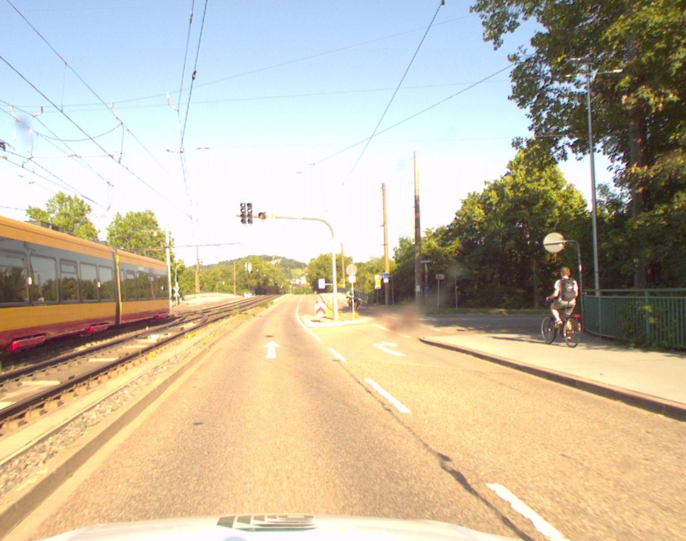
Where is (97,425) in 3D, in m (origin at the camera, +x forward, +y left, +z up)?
(5.91, 2.62, -1.63)

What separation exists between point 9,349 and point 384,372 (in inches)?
351

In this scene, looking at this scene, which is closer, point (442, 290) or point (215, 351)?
point (215, 351)

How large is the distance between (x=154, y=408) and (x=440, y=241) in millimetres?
48713

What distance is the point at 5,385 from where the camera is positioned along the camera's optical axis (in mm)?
9546

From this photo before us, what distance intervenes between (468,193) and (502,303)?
33.1ft

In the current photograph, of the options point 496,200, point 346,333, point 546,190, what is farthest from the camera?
point 496,200

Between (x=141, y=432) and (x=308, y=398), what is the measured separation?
9.23 feet

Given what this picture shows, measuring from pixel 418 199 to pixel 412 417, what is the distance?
38247mm

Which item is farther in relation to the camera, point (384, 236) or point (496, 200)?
point (384, 236)

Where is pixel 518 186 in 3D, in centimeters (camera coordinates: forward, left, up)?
(4457, -1202, 584)

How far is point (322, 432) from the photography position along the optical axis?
21.0 ft

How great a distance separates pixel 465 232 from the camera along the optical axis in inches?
2115

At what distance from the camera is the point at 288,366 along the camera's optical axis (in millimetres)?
12217

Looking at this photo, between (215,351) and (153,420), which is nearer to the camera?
(153,420)

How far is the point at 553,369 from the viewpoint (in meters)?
10.7

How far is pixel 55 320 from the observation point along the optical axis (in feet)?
50.2

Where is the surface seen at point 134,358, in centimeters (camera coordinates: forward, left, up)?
(1316, 491, -203)

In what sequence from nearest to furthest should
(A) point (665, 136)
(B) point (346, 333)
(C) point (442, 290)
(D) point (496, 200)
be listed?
(A) point (665, 136), (B) point (346, 333), (D) point (496, 200), (C) point (442, 290)

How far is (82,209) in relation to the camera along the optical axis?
69238mm

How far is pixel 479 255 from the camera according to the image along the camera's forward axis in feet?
158

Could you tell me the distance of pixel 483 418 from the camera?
24.0ft

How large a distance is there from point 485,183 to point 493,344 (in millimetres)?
37388
